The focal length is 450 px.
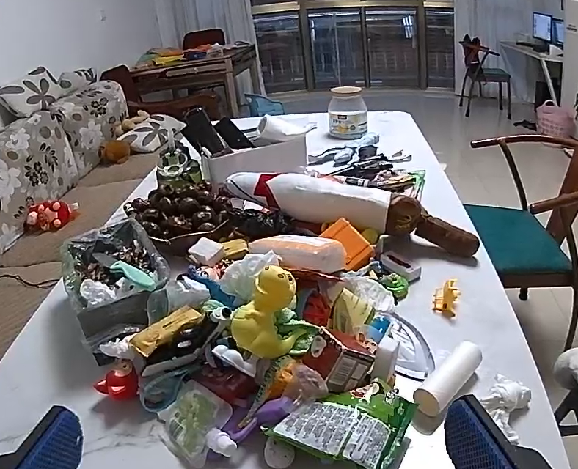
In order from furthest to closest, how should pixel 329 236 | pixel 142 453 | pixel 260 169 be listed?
1. pixel 260 169
2. pixel 329 236
3. pixel 142 453

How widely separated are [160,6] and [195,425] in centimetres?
472.8

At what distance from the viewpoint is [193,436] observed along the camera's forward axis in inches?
17.43

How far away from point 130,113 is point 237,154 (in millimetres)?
2392

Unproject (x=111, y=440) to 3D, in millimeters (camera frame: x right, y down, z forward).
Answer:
(-211, 242, 467)

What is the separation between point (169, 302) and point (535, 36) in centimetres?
504.9

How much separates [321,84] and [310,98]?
1.499ft

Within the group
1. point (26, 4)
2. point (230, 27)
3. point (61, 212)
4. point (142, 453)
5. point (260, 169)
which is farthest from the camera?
point (230, 27)

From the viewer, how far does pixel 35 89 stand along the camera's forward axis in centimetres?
216.3

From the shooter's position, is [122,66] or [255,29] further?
[255,29]

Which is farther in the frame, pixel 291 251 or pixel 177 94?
pixel 177 94

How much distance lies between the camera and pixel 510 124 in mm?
4010

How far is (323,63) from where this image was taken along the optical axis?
5.071 m

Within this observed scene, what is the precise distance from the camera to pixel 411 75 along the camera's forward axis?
504.2cm

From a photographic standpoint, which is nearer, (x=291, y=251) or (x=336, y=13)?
(x=291, y=251)

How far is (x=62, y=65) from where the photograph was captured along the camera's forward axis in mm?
2587

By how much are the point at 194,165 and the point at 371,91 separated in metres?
4.618

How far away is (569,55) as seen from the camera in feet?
10.608

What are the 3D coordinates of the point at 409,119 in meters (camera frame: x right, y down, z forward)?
(0.422, -0.409, 1.511)

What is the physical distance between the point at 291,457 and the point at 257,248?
0.993 ft

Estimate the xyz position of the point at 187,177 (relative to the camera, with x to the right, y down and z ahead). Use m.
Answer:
(-0.215, -0.124, 0.946)

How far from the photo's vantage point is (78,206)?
185.3 cm

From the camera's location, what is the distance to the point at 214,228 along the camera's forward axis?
795 mm
